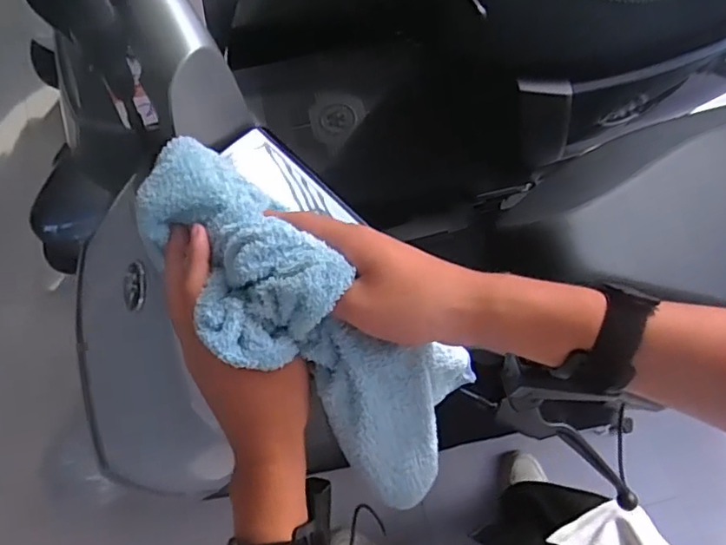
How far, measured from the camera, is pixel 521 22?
1132 mm

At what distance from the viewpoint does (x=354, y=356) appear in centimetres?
34.7

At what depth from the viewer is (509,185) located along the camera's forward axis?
1248 millimetres

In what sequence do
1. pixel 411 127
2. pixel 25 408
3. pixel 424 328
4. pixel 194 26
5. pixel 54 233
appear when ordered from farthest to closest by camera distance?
1. pixel 25 408
2. pixel 411 127
3. pixel 54 233
4. pixel 194 26
5. pixel 424 328

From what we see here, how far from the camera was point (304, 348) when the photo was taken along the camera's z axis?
1.166 feet

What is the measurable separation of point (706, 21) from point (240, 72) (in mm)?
906

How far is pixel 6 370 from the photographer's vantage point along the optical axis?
2.00 metres

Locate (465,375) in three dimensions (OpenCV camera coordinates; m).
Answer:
(0.077, 0.077, 0.441)

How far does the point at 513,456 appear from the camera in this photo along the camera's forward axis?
1.30 metres

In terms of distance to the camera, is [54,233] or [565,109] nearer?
[565,109]

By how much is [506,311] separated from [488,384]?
0.473 ft

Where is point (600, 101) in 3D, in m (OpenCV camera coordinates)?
(0.426, -0.306, 1.057)

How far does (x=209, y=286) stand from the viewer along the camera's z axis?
0.35 m

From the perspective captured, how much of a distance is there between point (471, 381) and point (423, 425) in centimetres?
6.4

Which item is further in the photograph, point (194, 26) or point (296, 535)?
point (194, 26)

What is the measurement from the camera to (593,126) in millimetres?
1094

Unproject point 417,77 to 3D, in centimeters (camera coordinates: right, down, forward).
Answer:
(11.7, -41.9, 126.9)

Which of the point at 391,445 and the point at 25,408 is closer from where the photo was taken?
the point at 391,445

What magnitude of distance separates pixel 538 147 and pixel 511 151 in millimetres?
72

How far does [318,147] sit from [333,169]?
0.188ft

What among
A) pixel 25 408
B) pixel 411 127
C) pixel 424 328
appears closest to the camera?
pixel 424 328

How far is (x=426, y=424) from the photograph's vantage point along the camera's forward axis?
40.3 cm

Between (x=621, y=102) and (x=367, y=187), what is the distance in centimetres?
52.2
